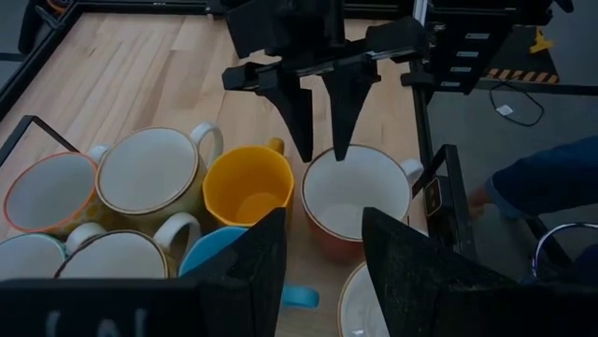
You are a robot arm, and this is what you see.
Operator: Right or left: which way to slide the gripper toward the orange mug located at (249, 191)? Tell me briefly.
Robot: Going by the photo, left.
